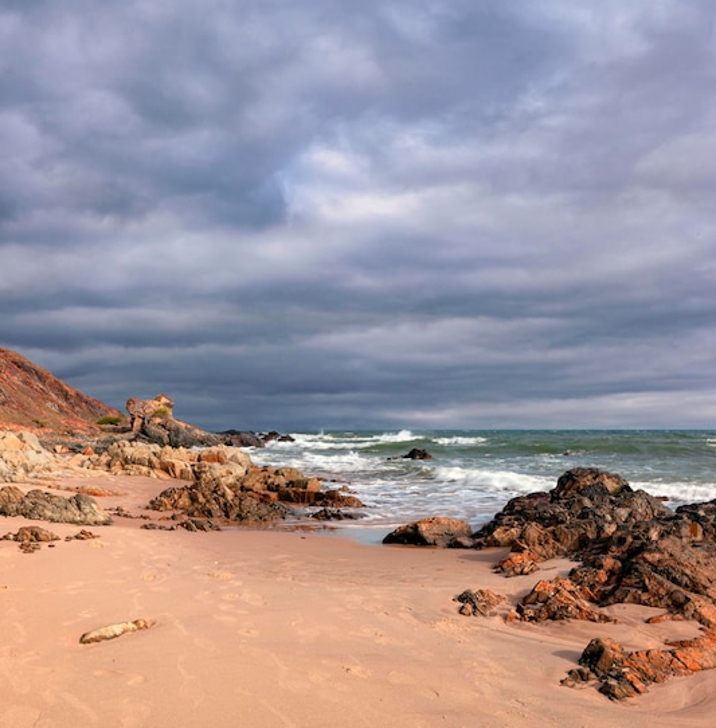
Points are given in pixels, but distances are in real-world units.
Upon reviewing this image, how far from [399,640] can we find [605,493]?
9.69 meters

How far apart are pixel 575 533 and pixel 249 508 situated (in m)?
8.34

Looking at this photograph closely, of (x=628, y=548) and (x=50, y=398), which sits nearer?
(x=628, y=548)

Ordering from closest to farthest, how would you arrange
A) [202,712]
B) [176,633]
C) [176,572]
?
[202,712]
[176,633]
[176,572]

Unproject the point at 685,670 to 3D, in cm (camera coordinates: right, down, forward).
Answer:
(276, 259, 529)

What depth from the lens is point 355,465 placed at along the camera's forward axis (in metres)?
35.5

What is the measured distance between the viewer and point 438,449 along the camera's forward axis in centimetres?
5120

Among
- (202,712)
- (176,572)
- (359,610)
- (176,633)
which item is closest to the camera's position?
(202,712)

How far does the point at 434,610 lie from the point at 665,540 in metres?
3.45

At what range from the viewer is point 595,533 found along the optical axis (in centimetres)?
1049

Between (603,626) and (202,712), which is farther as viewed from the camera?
(603,626)

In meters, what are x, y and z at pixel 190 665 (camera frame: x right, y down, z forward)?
(-1.27, 2.28, 4.72)

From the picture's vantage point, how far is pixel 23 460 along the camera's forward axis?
67.6 feet

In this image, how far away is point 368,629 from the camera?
19.8 ft

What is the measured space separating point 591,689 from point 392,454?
139ft

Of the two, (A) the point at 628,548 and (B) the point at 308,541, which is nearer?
(A) the point at 628,548

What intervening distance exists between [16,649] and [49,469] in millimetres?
17486

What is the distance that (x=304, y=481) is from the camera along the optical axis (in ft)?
67.5

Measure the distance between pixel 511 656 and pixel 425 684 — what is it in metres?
1.22

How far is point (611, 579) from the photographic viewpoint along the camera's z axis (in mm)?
7713

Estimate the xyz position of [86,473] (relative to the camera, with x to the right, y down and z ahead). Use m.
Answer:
(-9.57, 3.88, 21.82)

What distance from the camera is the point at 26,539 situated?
8.97 m

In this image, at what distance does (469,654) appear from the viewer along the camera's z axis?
17.9ft
